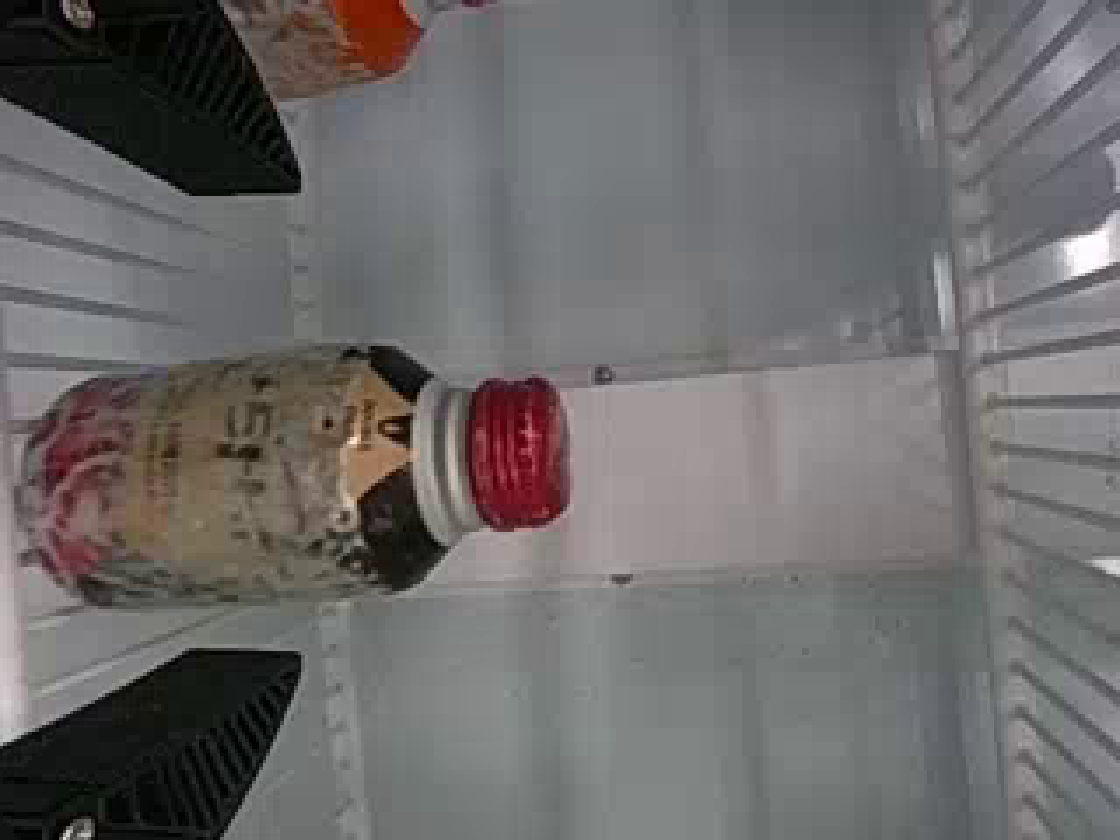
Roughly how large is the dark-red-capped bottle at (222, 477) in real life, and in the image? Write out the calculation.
Real size: about 13.3 cm
Endpoints: (20, 488), (569, 459)
Apparent size = sqrt((569 - 20)^2 + (488 - 459)^2) = 550 px
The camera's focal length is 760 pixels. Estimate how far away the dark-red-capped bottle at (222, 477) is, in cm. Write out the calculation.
Distance = focal length * real size / apparent size = 760 * 13.3 / 550 = 18.4 cm
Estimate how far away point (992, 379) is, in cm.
28.6
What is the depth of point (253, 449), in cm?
17.3
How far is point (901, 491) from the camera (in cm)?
30.9
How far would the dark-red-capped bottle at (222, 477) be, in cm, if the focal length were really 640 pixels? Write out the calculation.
Distance = focal length * real size / apparent size = 640 * 13.3 / 550 = 15.5 cm
